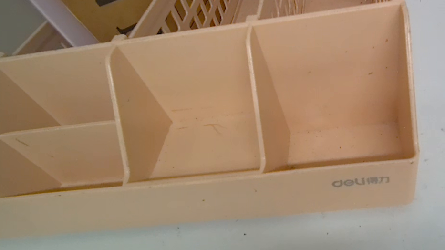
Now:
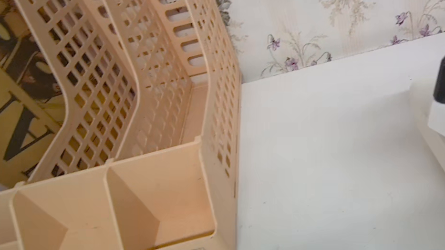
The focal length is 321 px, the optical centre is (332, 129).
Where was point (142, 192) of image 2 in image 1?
[284, 81]
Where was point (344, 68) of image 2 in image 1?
out of view
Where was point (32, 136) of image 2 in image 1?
out of view
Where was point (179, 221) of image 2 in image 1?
[318, 135]
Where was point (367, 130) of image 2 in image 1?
out of view
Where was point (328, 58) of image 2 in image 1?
out of view
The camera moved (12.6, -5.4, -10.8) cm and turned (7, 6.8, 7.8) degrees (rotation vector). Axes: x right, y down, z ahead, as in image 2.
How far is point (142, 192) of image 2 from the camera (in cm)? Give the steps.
Same point in image 1: (284, 81)
Lens distortion: small
Without the rotation = (284, 81) rotated by (-7, -6.8, -7.8) degrees = (241, 129)
Parallax in x = 241 − 142 = 99 px
Pixels from centre = 241 − 332 = -91 px
Depth = (focal length × move right − pixels from centre × move ahead) / parallax = (321 × 12.6 − (-91) × (-10.8)) / 99 = (4044.6 − 982.8) / 99 = 3061.8 / 99 = 30.9 cm
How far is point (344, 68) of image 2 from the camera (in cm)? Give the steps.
Same point in image 1: out of view, so can't triangulate
Depth ≈ 50.3 cm
